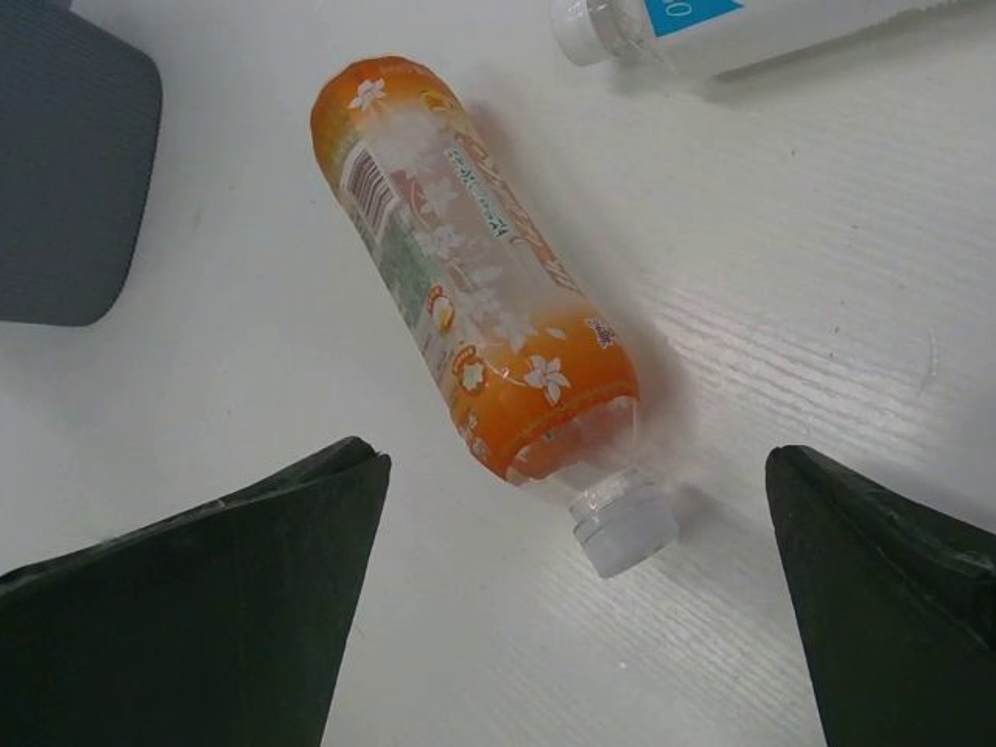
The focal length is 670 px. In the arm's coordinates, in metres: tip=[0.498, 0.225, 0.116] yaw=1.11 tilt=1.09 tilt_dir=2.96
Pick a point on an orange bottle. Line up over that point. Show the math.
Orange bottle: pixel (467, 296)
Where the gripper would land: (712, 461)
Offset right in the image ~ -0.063 m
Offset up in the image ~ 0.053 m
Image right, in the arm's axes = (cos(yaw), sin(yaw)) = (cos(1.11), sin(1.11)) = (0.445, 0.896)
Image up, in the arm's axes = (-sin(yaw), cos(yaw)) = (-0.896, 0.445)
Move = offset right * image right + offset up * image up = -0.063 * (0.445, 0.896) + 0.053 * (-0.896, 0.445) = (-0.076, -0.033) m
Target = tip + move = (0.498, 0.225) + (-0.076, -0.033) = (0.422, 0.192) m
Distance to move = sqrt((-0.076)**2 + (-0.033)**2) = 0.083 m
Lined up before moving (within 0.02 m)? 0.083 >= 0.02, so no
